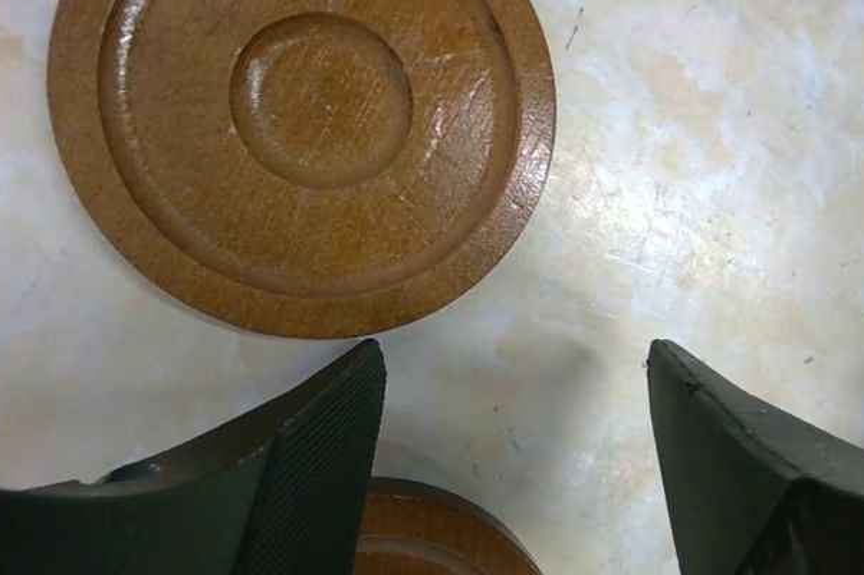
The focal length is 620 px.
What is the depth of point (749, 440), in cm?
8.8
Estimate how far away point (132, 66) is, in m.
0.134
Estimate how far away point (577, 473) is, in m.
0.168
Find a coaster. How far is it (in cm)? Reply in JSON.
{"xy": [302, 118], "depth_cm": 14.5}
